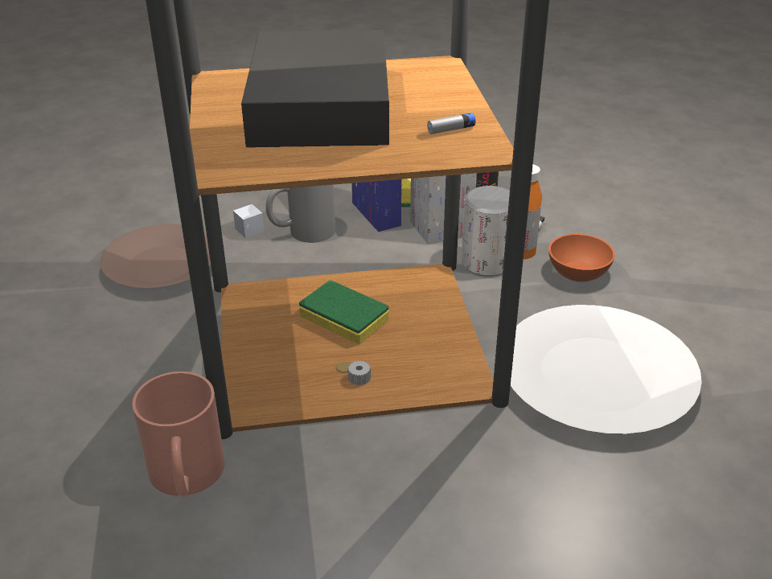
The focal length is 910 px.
Q1. How distant is the mug at pixel (181, 440) from the battery at pixel (451, 123) (cm)? Answer in JSON.
A1. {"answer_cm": 42.7}

Q2. Quick check: how far is the block at pixel (248, 220) from the point at (587, 198) (cm)? Answer in JSON.
A2. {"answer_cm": 54.5}

Q3. Seen from the camera, which is farther off, the gear at pixel (359, 372) or the point at (550, 252)? Answer in JSON.
A3. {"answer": "point at (550, 252)"}

Q4. Along the viewing direction, how far away is the point at (312, 268) (cm)? Answer in JSON.
A4. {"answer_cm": 131.1}

